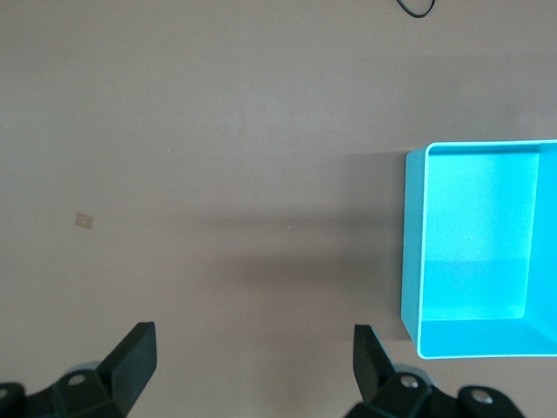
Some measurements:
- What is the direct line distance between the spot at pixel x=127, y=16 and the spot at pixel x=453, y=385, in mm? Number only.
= 848
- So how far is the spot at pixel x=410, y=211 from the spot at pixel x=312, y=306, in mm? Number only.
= 234
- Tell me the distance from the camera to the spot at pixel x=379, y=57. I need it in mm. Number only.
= 534
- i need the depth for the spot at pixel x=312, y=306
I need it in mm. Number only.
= 597
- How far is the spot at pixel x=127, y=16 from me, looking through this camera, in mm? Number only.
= 527
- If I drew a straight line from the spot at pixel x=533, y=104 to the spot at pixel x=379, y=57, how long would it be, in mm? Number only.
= 266
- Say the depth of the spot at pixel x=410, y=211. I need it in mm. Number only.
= 537
